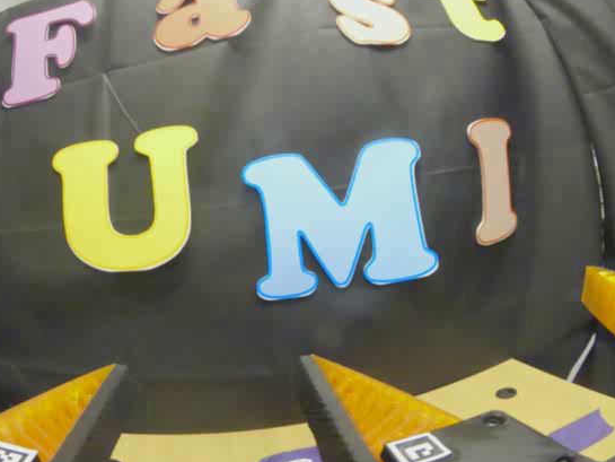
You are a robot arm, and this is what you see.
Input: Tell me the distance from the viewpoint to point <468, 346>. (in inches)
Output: I'd say 31.9in.
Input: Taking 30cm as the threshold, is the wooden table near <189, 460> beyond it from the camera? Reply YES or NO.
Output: YES
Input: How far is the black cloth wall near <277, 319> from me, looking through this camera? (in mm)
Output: Maybe 736mm.
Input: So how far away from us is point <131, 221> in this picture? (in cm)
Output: Estimated at 69.7cm.
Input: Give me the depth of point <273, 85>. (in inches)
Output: Close to 29.5in.
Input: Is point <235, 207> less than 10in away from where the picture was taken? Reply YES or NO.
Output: NO
